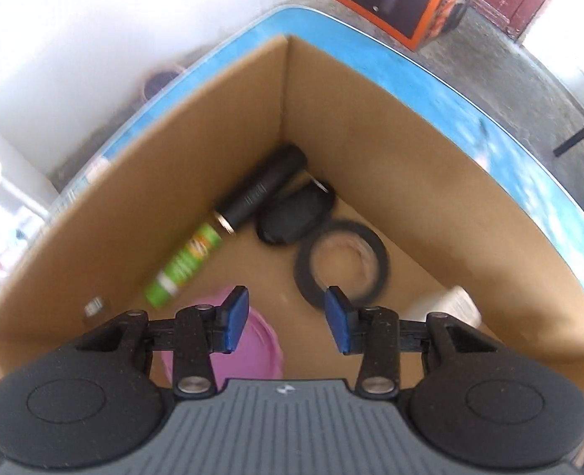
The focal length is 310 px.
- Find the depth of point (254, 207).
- 0.242 meters.
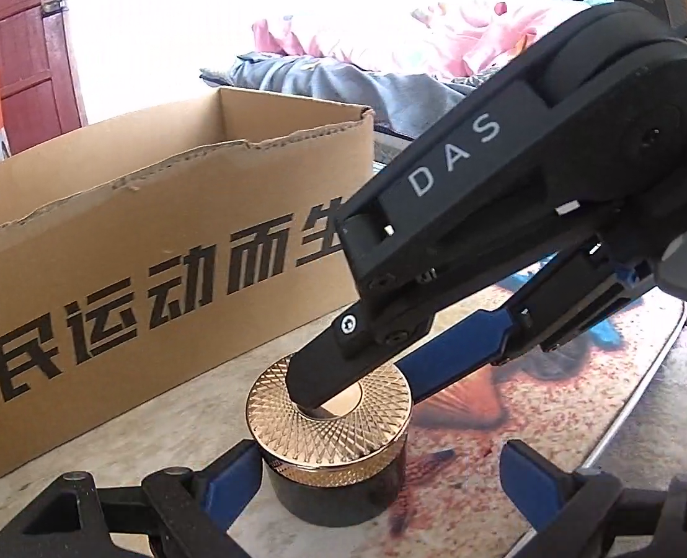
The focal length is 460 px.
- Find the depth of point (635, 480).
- 0.157 meters.
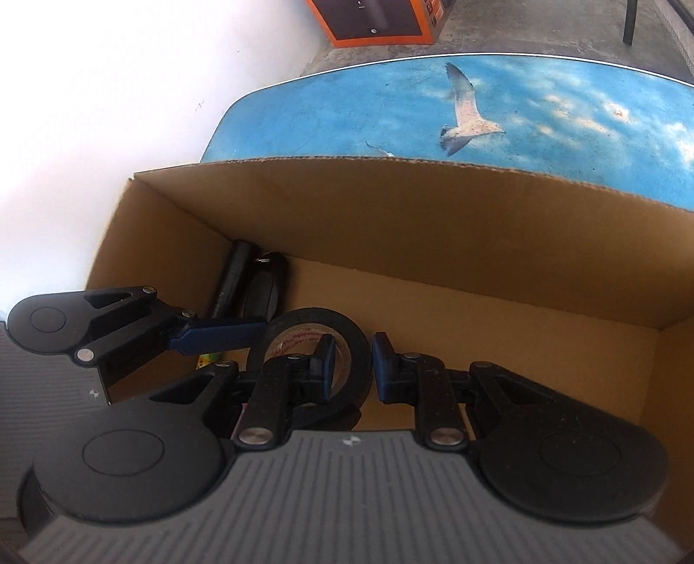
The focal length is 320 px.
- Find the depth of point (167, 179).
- 0.161 meters.
